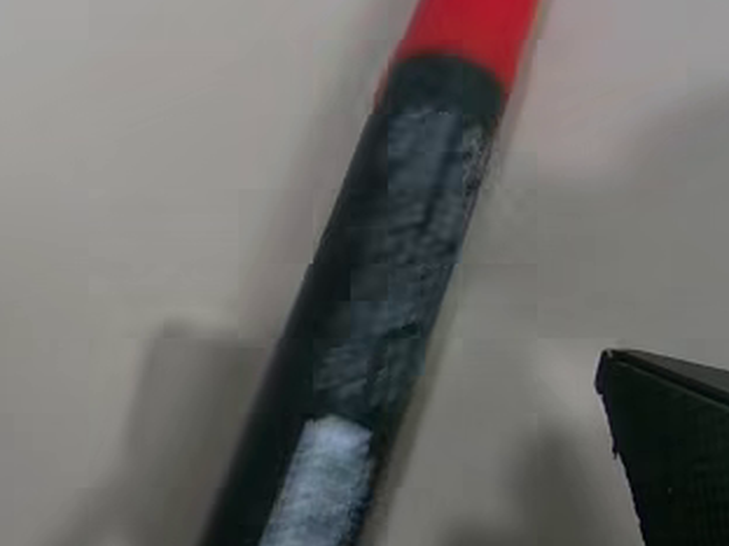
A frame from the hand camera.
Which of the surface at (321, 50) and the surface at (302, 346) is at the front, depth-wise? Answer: surface at (302, 346)
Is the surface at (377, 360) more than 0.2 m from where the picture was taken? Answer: No
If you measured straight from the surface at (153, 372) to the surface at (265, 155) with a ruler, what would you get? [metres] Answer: 0.037
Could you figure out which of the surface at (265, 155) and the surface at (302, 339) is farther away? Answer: surface at (265, 155)
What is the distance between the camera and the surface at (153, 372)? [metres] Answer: 0.128
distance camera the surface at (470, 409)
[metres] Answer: 0.118
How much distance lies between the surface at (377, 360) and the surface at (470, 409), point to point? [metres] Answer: 0.018
